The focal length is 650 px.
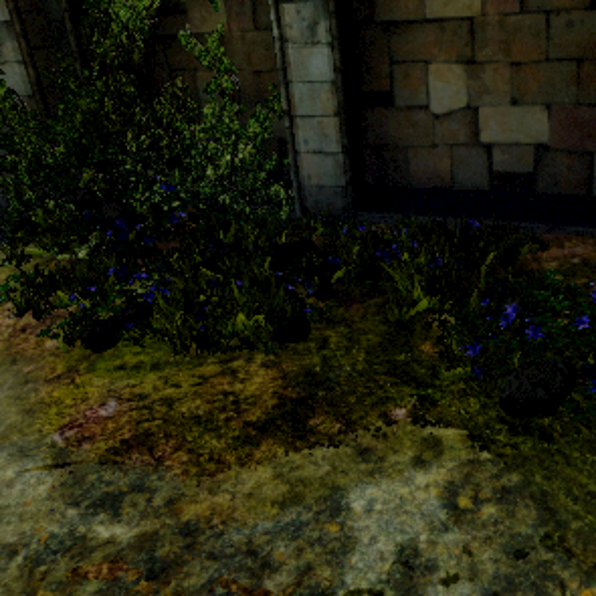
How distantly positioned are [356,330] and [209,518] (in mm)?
1855

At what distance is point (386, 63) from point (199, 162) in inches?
102

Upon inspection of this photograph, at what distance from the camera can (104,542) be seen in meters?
3.66

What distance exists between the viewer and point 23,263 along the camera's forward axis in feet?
22.1

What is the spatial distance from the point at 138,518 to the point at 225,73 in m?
5.50

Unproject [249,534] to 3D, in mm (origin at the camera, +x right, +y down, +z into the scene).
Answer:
(-205, 1161, 3485)

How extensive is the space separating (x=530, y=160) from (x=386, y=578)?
448 centimetres

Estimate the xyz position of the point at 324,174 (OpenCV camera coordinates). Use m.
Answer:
(0.32, -1.37, 6.99)

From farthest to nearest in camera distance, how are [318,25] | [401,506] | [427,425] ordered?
[318,25], [427,425], [401,506]

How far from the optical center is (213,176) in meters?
7.85

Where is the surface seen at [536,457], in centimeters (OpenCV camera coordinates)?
(133, 87, 351)

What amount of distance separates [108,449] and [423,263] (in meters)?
2.75

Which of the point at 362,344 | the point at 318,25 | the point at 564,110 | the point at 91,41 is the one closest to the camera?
the point at 362,344

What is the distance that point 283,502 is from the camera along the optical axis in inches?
143

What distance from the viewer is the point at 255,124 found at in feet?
24.3

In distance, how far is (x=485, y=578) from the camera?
9.77ft

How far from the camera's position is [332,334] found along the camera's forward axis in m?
5.01

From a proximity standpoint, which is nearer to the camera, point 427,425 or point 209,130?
point 427,425

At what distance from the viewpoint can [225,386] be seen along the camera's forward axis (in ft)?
15.3

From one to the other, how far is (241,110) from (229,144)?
446mm

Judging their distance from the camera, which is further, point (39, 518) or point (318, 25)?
point (318, 25)

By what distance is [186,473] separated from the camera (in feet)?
13.1

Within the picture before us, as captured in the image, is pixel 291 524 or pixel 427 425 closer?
pixel 291 524
